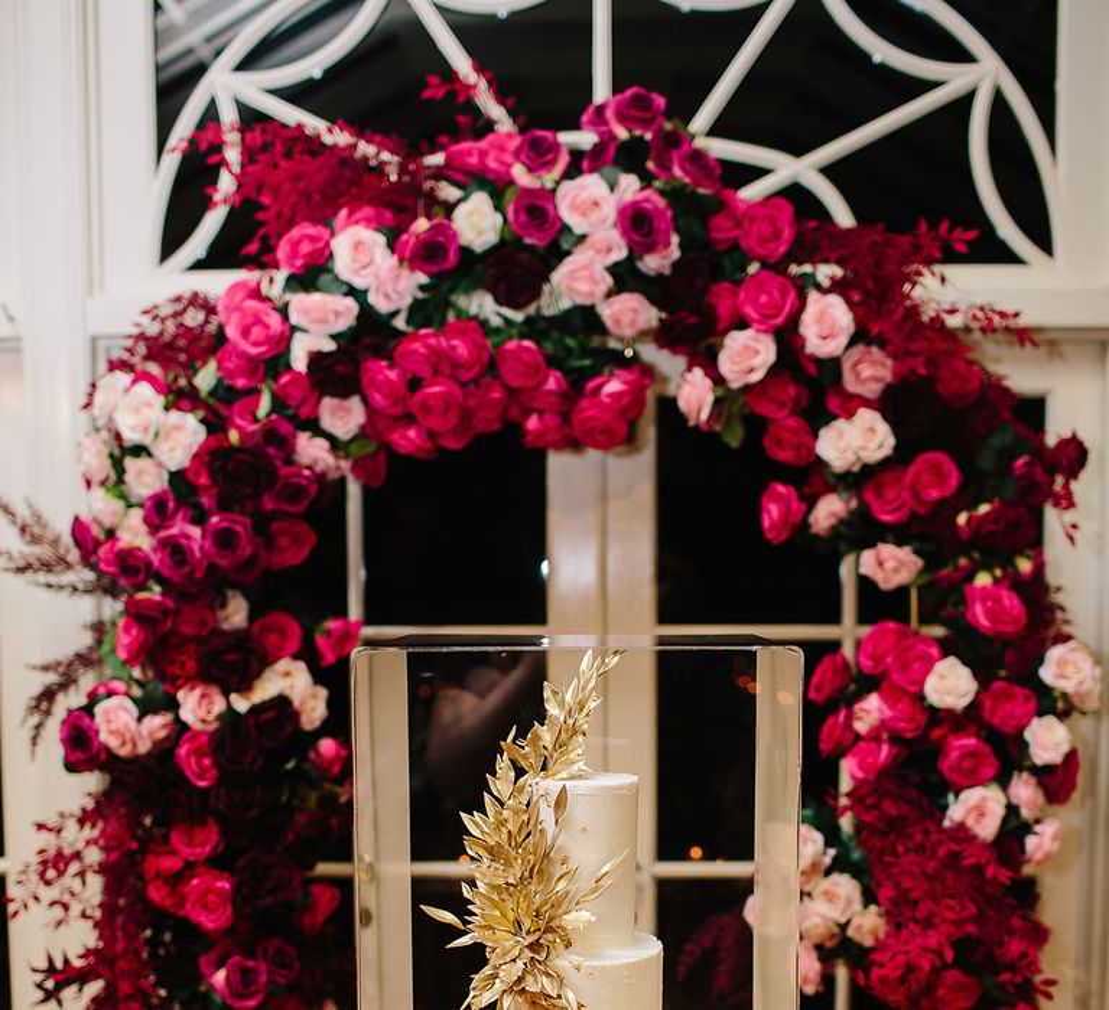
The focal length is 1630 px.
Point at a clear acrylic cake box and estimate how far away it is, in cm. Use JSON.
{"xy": [641, 730], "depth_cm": 154.4}
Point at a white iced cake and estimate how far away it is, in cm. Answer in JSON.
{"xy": [612, 931], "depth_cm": 149.7}
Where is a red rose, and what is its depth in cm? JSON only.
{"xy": [995, 611], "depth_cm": 207.9}
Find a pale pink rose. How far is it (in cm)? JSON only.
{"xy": [322, 312], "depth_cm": 205.3}
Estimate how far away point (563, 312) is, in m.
2.117
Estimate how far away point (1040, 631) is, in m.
2.139
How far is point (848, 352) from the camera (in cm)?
209.9
